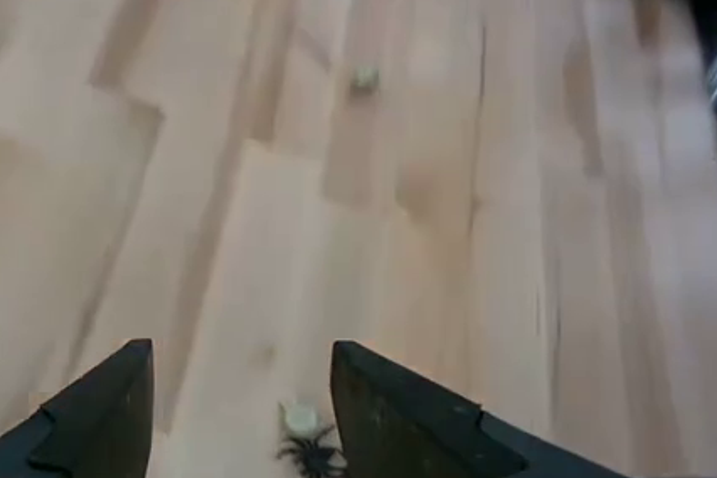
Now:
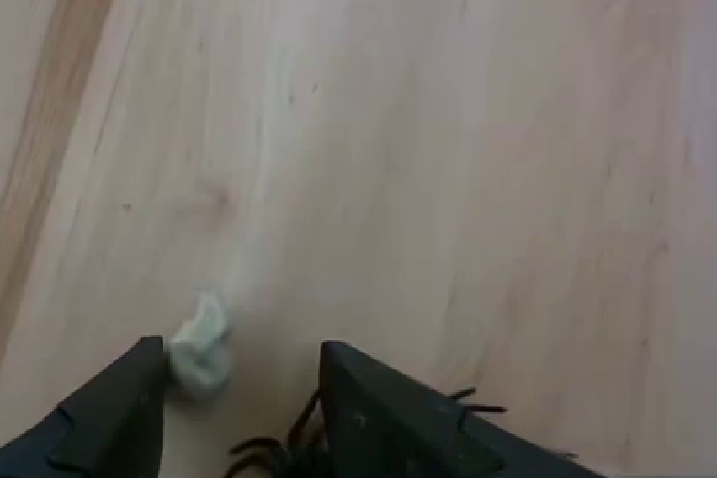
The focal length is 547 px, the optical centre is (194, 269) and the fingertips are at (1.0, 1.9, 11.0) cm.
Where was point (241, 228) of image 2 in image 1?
[280, 365]
